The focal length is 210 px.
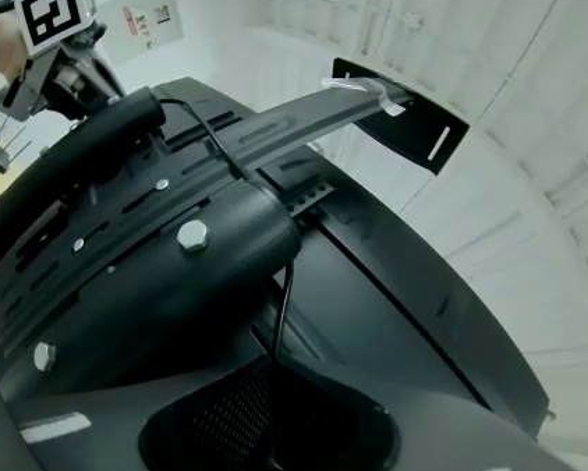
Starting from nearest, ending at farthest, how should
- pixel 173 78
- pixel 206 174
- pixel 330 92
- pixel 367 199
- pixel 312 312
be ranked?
pixel 206 174, pixel 312 312, pixel 330 92, pixel 367 199, pixel 173 78

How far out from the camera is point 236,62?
5.868 ft

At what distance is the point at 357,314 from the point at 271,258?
0.456 feet

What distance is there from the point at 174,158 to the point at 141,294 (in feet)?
0.495

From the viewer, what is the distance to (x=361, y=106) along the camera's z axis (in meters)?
0.225

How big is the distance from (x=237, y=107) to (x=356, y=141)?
1.581 metres

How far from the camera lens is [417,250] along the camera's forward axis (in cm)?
26.3

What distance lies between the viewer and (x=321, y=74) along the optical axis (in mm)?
1576

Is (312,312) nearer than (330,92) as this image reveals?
Yes

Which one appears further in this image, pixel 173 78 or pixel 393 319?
pixel 173 78

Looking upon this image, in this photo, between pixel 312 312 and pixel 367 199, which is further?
pixel 367 199

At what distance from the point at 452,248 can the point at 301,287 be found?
1854 millimetres

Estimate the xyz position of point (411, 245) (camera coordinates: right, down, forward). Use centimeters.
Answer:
(15.7, 1.2, 26.5)

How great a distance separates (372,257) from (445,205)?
1.583 m

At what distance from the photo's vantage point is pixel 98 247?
0.125 m

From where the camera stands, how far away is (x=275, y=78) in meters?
1.979

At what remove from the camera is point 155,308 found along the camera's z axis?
0.237ft

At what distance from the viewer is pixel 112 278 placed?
8.3 centimetres

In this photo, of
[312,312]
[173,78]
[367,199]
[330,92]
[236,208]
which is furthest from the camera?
[173,78]

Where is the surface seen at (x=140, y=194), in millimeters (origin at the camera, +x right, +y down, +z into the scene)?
(-130, -38, 152)

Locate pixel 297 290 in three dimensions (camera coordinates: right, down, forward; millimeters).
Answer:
(4, 54, 202)

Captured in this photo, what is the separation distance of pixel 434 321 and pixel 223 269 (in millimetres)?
234

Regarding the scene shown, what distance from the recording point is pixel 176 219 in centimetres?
14.4
